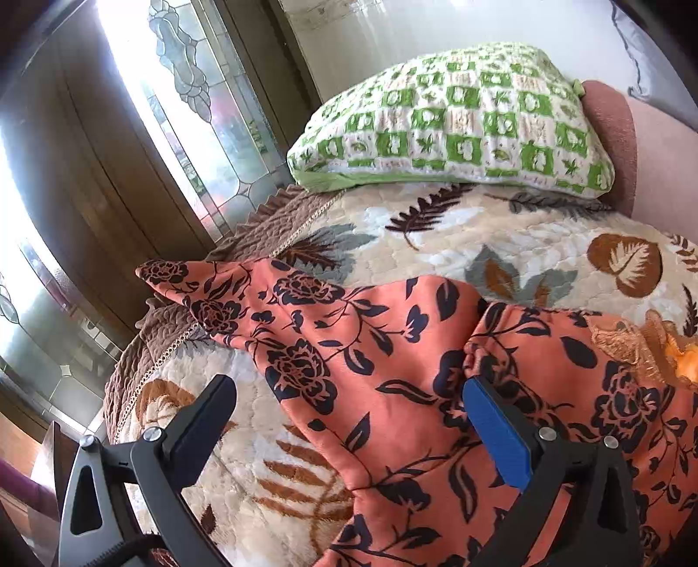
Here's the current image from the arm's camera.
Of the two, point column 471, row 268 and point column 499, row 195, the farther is point column 499, row 195.
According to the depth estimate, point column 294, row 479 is 0.15 m from the camera.
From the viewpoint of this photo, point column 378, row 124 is 0.31 m away.
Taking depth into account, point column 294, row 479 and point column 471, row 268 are 0.24 m apart.
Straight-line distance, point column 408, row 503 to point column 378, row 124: 0.40 m.
